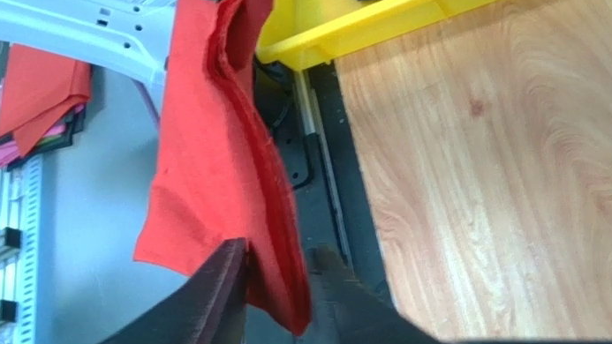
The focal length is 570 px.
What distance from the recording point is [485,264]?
0.445 m

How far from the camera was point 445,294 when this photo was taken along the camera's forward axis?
455 mm

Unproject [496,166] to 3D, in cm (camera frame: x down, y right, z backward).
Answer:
(-0.4, 15.3, -46.6)

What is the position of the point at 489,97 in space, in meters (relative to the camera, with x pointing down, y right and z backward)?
(-0.063, 0.154, -0.488)

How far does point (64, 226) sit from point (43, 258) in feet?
0.182

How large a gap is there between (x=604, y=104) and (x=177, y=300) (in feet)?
1.383

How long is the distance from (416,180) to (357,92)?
4.66 inches

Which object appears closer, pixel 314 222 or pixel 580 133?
pixel 580 133

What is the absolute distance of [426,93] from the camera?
1.718ft

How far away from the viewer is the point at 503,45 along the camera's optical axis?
496 mm

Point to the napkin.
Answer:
(217, 134)

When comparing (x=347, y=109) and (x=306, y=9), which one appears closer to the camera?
(x=347, y=109)

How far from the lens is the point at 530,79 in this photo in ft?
1.552

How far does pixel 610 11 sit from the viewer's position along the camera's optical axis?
45.4 centimetres

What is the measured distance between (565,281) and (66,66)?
29.10 inches

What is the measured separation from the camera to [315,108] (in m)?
0.593

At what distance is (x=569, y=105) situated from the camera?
0.449 meters

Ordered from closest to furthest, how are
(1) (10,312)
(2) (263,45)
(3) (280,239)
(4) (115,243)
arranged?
(3) (280,239) < (2) (263,45) < (4) (115,243) < (1) (10,312)
